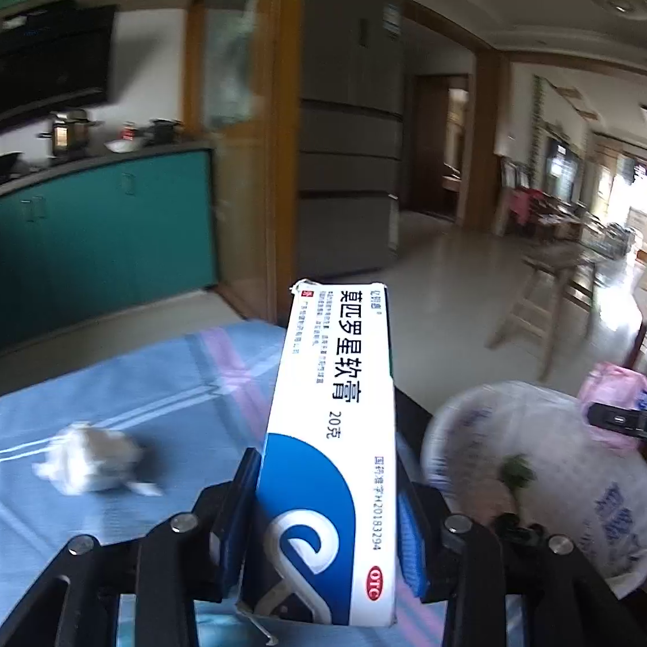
Q1. Tell me the distance from the camera to the ointment box @ column 334, row 443. Answer in m.
A1. 0.106

Q2. How much is the width of the ointment box @ column 334, row 443 (m)?
A2. 0.040

